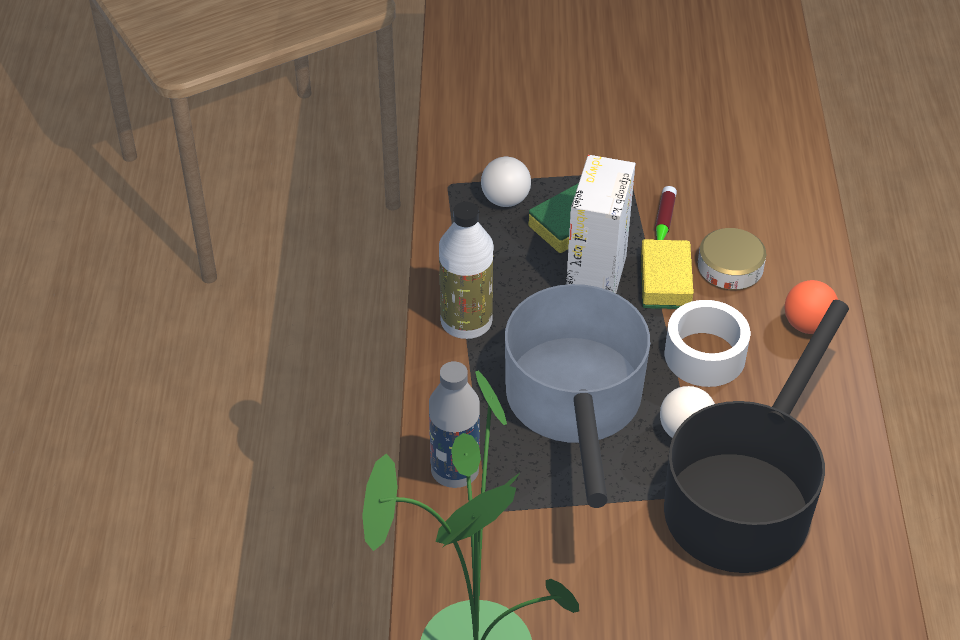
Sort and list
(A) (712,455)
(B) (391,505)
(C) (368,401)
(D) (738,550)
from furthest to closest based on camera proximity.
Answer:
(C) (368,401)
(A) (712,455)
(D) (738,550)
(B) (391,505)

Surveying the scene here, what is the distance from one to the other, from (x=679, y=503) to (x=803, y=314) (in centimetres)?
35.1

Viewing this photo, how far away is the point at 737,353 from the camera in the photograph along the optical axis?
1.95 m

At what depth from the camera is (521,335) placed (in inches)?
77.85

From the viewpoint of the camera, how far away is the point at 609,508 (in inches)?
73.09

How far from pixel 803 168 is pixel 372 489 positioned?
1058mm

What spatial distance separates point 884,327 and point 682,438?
1.18 m

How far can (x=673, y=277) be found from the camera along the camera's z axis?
2.06m

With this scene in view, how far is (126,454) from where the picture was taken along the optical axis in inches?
106.29

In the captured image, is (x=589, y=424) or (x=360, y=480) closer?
(x=589, y=424)

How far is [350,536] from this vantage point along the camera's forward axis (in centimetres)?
259.0

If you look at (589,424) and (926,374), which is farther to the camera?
(926,374)

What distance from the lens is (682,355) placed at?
1957 mm

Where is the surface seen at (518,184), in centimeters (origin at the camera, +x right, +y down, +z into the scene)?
(5.1, -17.8, 214.5)

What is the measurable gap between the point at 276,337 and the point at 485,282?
0.98 meters

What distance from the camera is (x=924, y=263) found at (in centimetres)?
300.3

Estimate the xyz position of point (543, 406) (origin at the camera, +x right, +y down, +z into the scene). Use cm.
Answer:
(7.3, 10.0, 188.4)
